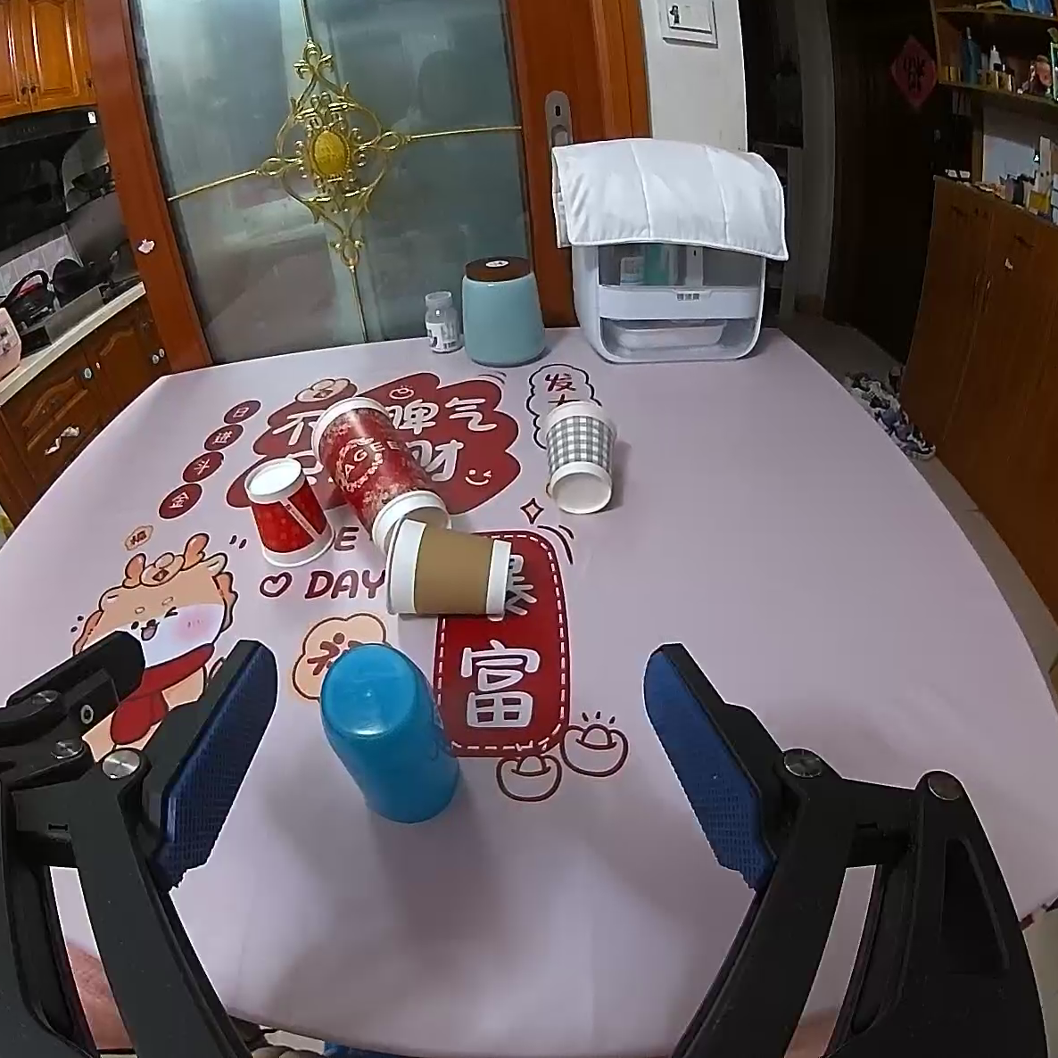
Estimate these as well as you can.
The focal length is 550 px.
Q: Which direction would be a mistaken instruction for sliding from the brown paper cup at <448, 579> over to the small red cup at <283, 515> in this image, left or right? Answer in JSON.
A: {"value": "right"}
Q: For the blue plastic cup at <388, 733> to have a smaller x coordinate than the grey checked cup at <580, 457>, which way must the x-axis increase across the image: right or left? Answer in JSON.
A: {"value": "right"}
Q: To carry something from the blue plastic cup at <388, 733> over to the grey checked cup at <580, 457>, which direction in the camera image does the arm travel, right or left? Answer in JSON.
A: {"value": "right"}
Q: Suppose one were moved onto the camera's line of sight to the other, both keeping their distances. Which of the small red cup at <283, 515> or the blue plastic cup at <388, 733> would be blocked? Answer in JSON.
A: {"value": "the small red cup"}
